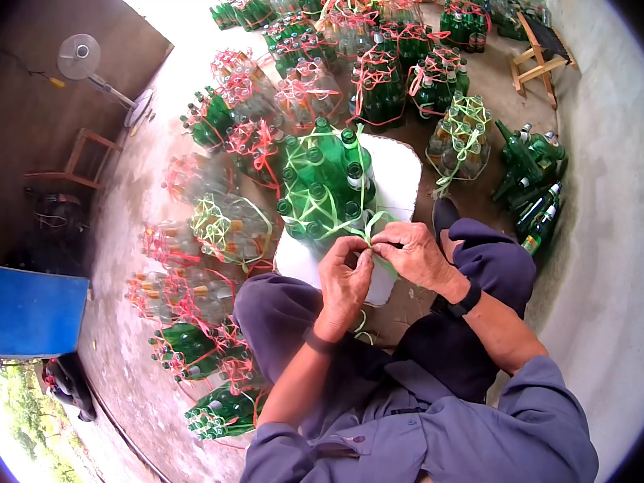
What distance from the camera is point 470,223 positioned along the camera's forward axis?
483 mm

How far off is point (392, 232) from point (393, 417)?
29.4 cm

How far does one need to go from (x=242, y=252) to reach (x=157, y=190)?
872 millimetres

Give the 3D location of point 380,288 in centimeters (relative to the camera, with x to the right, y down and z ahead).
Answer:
(14.5, 11.5, 59.7)

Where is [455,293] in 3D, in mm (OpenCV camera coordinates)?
(186, 72, 304)

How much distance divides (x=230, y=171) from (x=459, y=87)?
963mm

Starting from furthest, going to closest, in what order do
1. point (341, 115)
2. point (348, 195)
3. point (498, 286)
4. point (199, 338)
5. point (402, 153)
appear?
point (341, 115) > point (199, 338) > point (402, 153) > point (348, 195) > point (498, 286)

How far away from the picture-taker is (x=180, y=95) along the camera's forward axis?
4.482 feet

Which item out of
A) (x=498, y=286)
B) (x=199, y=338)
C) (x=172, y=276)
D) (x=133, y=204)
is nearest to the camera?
(x=498, y=286)

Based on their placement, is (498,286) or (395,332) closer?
(498,286)

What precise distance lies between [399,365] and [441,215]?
51.2cm

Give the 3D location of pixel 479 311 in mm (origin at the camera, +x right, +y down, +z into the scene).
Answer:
(223, 98, 289)

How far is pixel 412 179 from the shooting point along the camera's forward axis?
2.052ft

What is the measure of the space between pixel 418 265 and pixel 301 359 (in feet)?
0.706

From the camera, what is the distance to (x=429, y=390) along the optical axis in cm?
36.7

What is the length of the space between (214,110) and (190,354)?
3.482 feet

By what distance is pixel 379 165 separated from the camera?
0.657 meters

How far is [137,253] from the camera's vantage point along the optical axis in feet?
3.931

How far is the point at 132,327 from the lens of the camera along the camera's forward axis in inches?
43.79

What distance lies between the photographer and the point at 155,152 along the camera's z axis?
1300 mm

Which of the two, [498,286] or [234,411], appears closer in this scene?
[498,286]

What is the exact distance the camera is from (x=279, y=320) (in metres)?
0.376

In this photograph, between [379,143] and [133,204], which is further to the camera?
[133,204]
